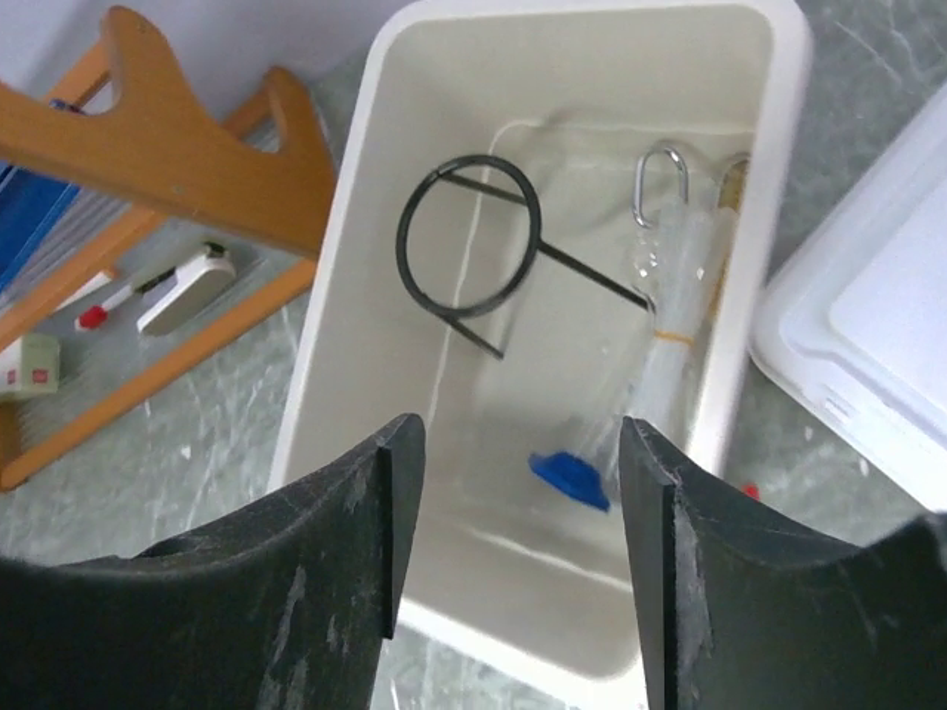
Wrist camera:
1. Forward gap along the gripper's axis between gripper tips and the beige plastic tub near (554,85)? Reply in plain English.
Along where the gripper points, the separation between its tips and the beige plastic tub near (554,85) is 259 millimeters.
